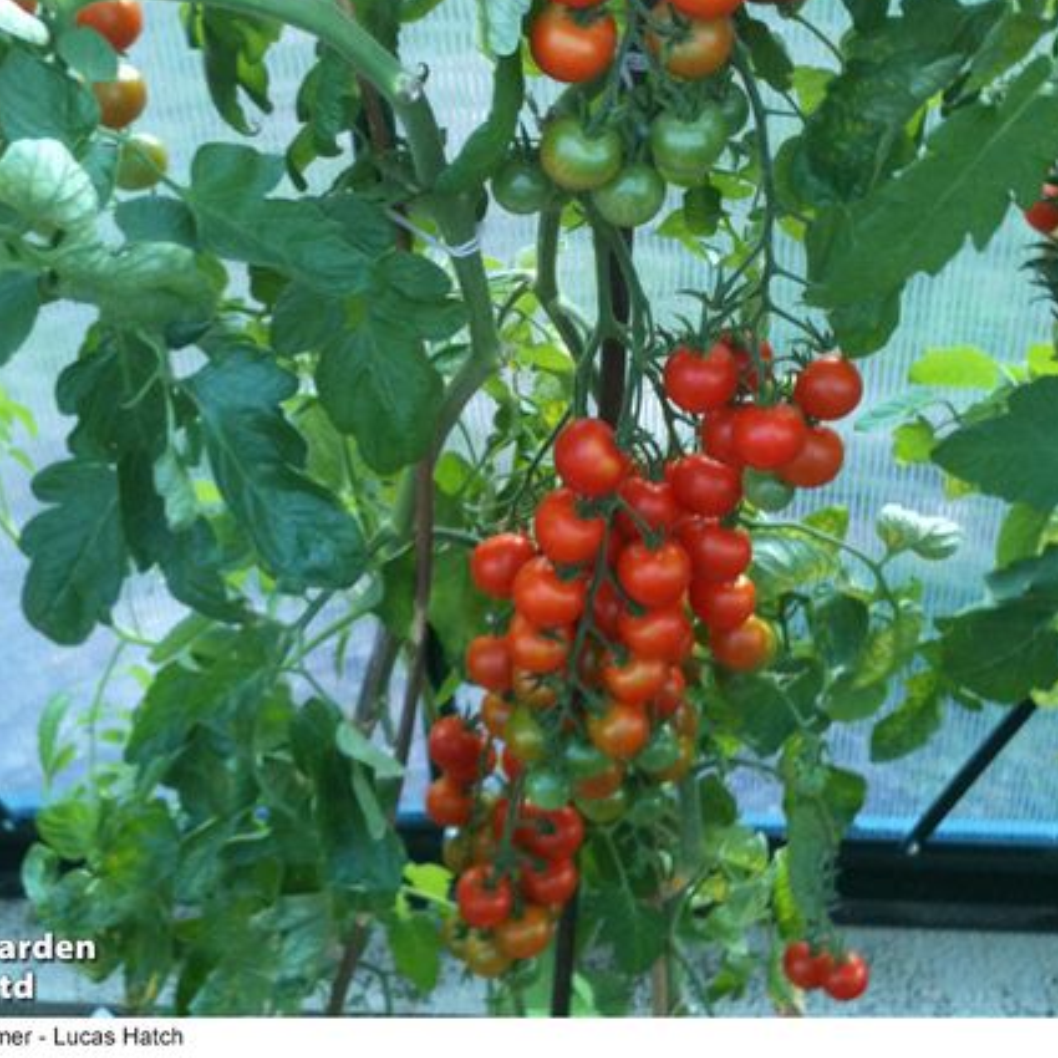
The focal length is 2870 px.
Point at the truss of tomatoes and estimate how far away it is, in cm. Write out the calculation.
Pixel: (611, 638)
Endpoints: (451, 942), (765, 349)
Span in the image = sqrt((765 - 451)^2 + (942 - 349)^2) = 671 px
Real span: about 25.1 cm
Depth = focal length * real span / span in the image = 2870 * 25.1 / 671 = 107.4 cm
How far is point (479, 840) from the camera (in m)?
1.194
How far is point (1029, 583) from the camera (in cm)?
118.9
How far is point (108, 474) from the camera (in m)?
1.013
